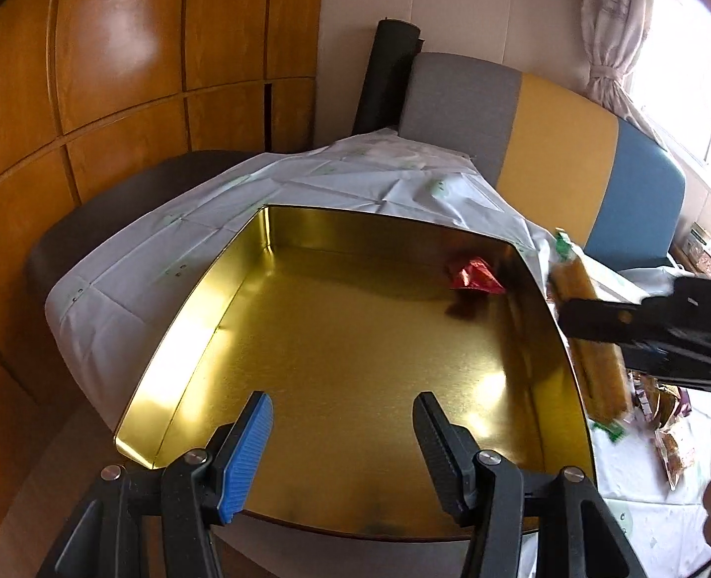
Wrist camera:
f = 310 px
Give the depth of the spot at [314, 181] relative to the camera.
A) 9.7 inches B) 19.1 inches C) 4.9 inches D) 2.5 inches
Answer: B
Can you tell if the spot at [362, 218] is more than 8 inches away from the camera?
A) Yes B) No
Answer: A
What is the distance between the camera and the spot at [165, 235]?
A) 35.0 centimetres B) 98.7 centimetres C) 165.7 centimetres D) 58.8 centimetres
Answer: A
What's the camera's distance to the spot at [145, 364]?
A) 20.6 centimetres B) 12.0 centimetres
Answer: A
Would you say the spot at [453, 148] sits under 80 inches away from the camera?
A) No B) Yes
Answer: B
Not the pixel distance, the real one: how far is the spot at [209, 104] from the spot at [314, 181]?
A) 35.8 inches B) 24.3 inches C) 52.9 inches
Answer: B
